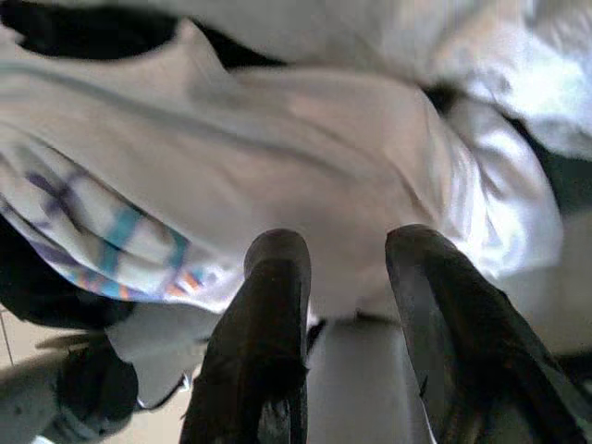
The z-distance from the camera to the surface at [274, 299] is 0.07 meters.
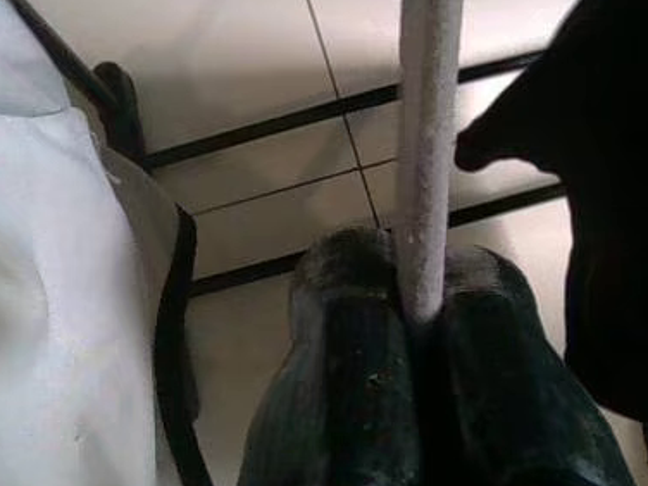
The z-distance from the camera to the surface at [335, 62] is 0.82 meters.
